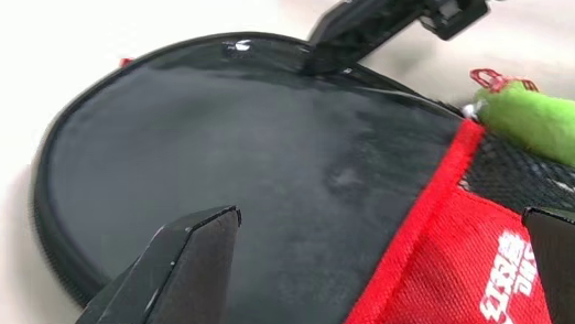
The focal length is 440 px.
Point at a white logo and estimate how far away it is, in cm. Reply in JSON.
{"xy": [513, 274], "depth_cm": 15.3}
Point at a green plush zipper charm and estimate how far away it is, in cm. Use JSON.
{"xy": [564, 131], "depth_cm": 19.2}
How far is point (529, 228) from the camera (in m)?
0.102
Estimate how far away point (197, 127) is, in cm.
19.4
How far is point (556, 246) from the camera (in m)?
0.090
